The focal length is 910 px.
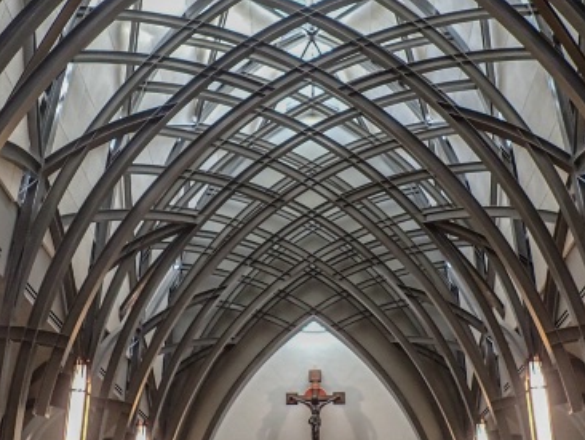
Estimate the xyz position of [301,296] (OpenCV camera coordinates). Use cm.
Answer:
(43, 363, 4313)

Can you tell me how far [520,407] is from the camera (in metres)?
29.2

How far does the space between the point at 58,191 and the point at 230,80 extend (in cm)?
594

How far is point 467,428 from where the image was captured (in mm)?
39522

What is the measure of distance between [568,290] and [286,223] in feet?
57.7

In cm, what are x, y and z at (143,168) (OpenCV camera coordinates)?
(-465, -160, 2826)

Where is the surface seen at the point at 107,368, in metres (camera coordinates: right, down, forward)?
(-5.98, 4.81, 29.67)

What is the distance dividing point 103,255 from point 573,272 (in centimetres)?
1297

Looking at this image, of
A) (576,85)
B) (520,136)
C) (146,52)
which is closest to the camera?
(576,85)

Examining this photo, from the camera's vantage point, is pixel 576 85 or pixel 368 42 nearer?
pixel 576 85

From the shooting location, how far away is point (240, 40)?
23.9 meters

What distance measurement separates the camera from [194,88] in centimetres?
2357

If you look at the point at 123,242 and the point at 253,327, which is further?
the point at 253,327

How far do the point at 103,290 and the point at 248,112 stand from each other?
965 centimetres

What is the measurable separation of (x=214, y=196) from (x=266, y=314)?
45.6 feet

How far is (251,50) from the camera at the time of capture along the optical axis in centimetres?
2374

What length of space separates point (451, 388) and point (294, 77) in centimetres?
2187

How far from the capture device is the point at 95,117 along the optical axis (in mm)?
25046

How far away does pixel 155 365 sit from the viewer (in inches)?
1632

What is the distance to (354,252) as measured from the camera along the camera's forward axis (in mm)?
37419

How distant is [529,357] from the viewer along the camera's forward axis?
2670 cm

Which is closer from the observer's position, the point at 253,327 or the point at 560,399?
the point at 560,399

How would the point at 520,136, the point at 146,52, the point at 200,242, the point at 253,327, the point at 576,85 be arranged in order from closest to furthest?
1. the point at 576,85
2. the point at 520,136
3. the point at 146,52
4. the point at 200,242
5. the point at 253,327
